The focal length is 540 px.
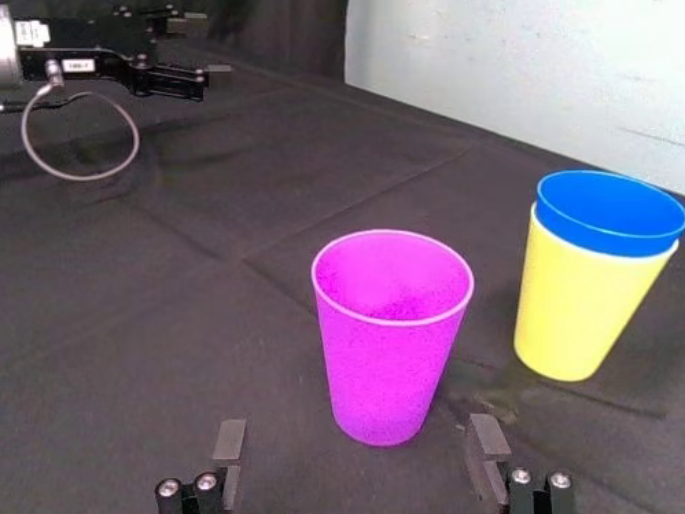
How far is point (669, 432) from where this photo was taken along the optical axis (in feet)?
0.844

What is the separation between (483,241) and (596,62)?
0.474 m

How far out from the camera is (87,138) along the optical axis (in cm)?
52.4

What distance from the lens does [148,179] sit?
45.6cm

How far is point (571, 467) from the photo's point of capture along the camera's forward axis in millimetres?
239

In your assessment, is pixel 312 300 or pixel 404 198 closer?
pixel 312 300

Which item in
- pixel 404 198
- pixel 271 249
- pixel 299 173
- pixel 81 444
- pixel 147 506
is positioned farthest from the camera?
pixel 299 173

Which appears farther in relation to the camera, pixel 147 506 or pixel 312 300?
pixel 312 300

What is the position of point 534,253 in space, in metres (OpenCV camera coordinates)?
(0.090, -0.002, 0.256)

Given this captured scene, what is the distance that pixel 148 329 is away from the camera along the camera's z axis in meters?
0.302

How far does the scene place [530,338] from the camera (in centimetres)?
27.8

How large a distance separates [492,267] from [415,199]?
10.1 centimetres

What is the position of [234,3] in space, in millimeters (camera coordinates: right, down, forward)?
(-181, -422, 898)

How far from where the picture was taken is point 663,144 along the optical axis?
2.300 feet

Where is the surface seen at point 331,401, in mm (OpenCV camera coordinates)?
(-5, 71, 264)

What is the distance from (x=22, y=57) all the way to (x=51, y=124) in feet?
0.648

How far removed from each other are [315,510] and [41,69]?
35.2 cm

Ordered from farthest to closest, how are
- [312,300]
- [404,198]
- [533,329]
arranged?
[404,198]
[312,300]
[533,329]

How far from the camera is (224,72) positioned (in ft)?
1.369

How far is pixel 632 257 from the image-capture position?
0.227m

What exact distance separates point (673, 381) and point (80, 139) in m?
0.524

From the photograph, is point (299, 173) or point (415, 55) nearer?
point (299, 173)

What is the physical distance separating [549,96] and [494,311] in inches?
22.39
